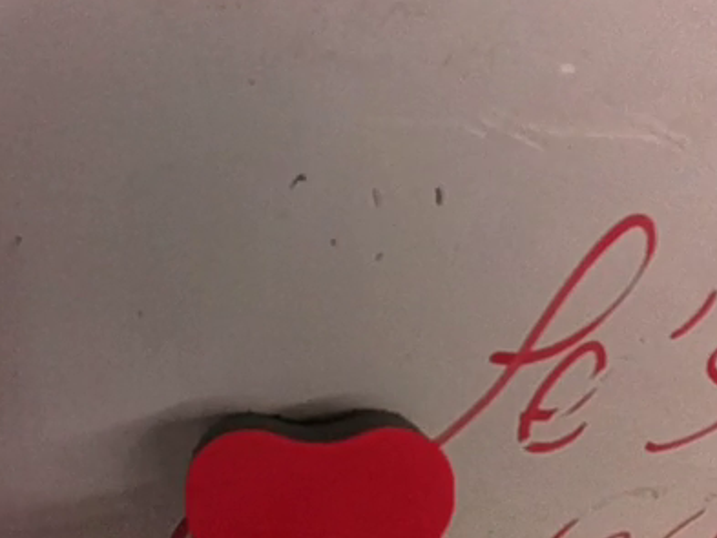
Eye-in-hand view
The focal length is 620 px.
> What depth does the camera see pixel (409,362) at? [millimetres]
99
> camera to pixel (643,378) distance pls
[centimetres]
10.7
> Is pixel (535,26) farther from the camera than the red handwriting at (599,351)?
No
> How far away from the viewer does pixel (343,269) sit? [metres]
0.090
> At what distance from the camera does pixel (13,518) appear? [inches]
4.2
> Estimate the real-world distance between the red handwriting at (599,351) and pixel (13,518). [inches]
4.6
